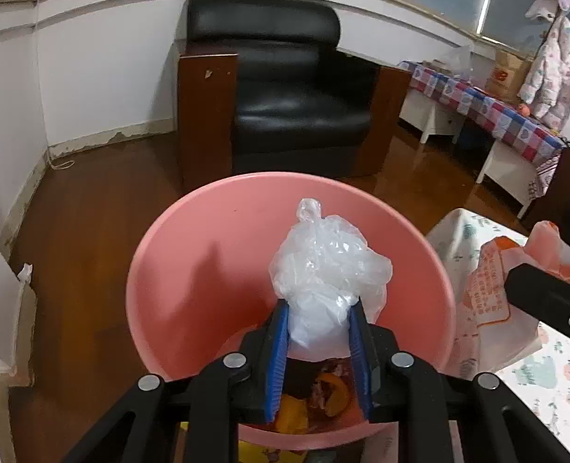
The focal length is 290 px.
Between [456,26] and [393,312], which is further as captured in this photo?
[456,26]

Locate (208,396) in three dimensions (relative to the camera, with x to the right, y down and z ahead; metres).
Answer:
(-0.021, 0.043, 0.065)

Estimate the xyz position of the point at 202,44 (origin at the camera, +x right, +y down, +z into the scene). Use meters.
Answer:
(-0.338, -0.709, 0.905)

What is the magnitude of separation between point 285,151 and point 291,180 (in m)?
0.787

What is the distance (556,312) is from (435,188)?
146.7cm

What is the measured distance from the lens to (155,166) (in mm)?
1204

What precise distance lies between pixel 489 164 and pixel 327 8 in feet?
4.278

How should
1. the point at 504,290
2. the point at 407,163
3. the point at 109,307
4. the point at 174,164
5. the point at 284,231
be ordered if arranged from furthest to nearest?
the point at 407,163 → the point at 174,164 → the point at 109,307 → the point at 284,231 → the point at 504,290

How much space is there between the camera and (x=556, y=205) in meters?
0.943

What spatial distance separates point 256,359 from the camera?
0.084 metres

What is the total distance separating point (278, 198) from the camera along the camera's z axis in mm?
277

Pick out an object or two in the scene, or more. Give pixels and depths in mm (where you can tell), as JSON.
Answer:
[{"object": "crumpled clear plastic bag", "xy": [327, 266]}, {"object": "pink basin", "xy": [187, 261], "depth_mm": 238}, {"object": "orange bag", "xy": [495, 294], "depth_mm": 102}]

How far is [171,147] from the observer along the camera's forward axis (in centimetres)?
135.4

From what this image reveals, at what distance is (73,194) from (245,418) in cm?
133.8

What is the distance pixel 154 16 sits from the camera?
1010 mm

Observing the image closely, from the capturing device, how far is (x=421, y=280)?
20.8 cm

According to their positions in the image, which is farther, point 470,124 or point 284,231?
point 470,124

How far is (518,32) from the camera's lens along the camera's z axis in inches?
50.21
